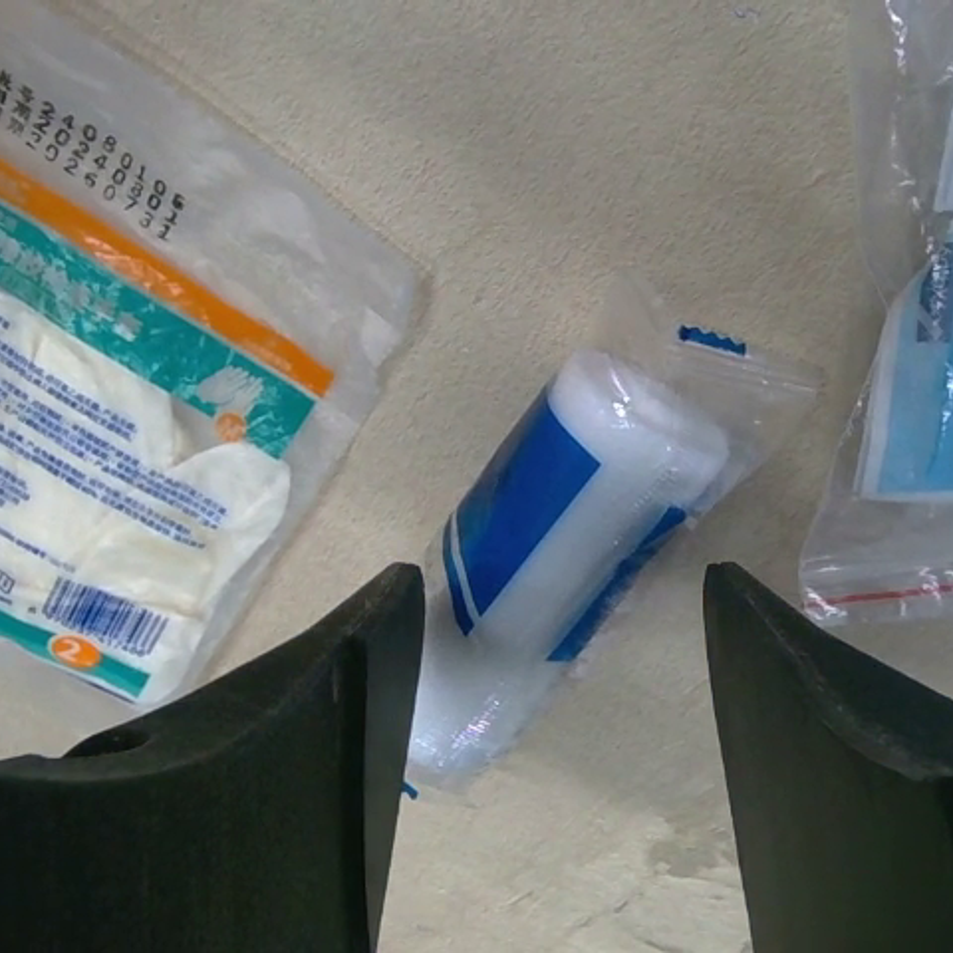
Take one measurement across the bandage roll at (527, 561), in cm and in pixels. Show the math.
Real span ≈ 3.1 cm
Edge pixels: (460, 507), (600, 621)
Span in the image = √((600 − 460)² + (621 − 507)²) = 181 px
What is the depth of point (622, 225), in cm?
14.5
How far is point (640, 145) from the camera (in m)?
0.140
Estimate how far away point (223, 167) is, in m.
0.143
